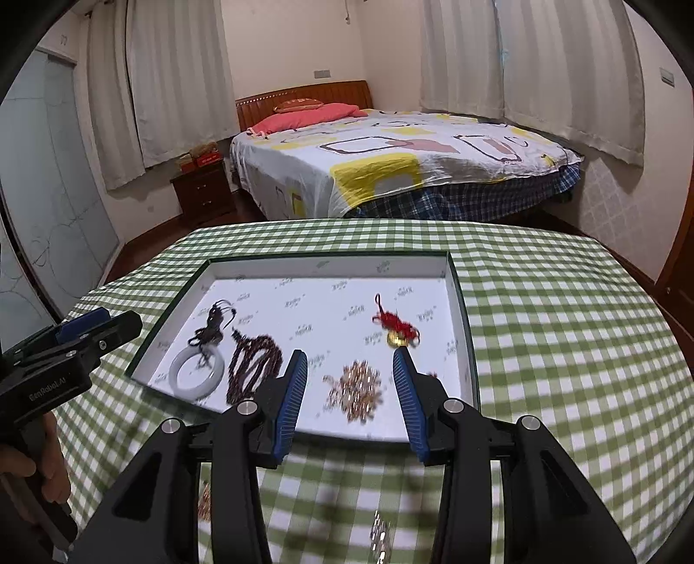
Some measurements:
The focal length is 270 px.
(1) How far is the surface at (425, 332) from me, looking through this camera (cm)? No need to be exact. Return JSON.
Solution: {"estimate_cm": 25}
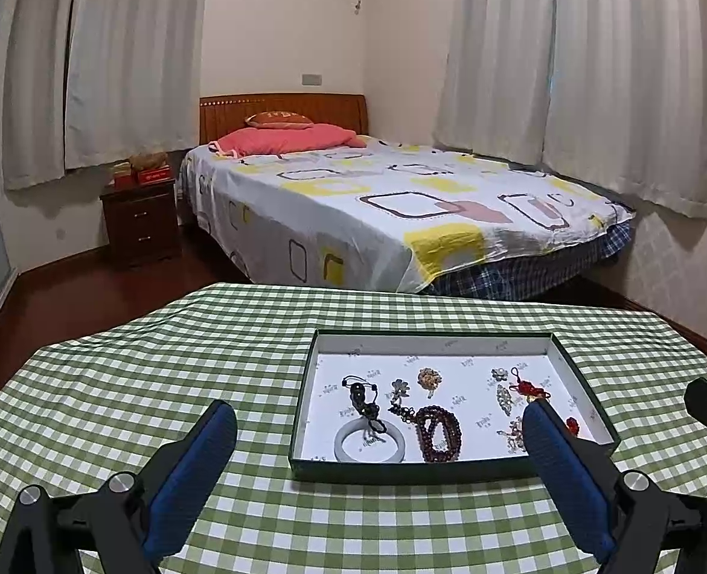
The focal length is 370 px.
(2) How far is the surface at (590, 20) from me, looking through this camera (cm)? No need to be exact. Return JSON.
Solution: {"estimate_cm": 117}
